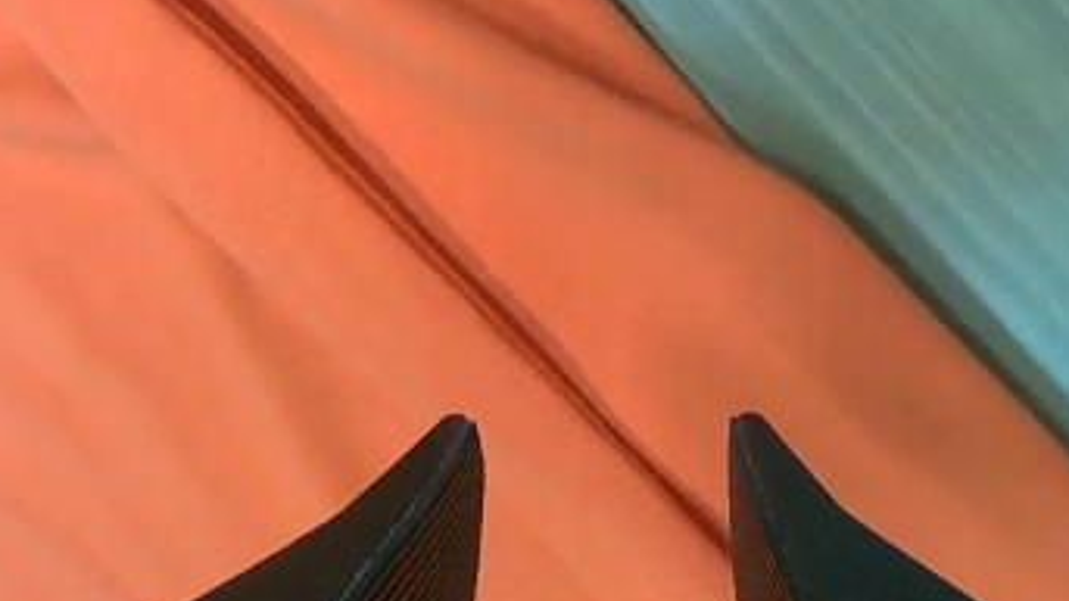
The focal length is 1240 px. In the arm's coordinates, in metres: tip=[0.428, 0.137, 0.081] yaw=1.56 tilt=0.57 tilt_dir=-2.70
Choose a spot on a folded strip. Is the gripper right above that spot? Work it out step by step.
Folded strip: at (110, 151)
Going straight down, the gripper lands at: (709, 281)
Offset right in the image ≈ -0.113 m
Offset up in the image ≈ 0.015 m
Image right, in the arm's axes = (cos(yaw), sin(yaw)) = (cos(1.56), sin(1.56)) = (0.011, 1.000)
Image up, in the arm's axes = (-sin(yaw), cos(yaw)) = (-1.000, 0.011)
Move = offset right × image right + offset up × image up = -0.113 × (0.011, 1.000) + 0.015 × (-1.000, 0.011) = (-0.016, -0.113) m
Goal = tip + move = (0.428, 0.137) + (-0.016, -0.113) = (0.412, 0.024) m
Length of the move = √((-0.016)² + (-0.113)²) = 0.114 m
Lined up (within 0.02 m)? 0.114 ≥ 0.02, so no
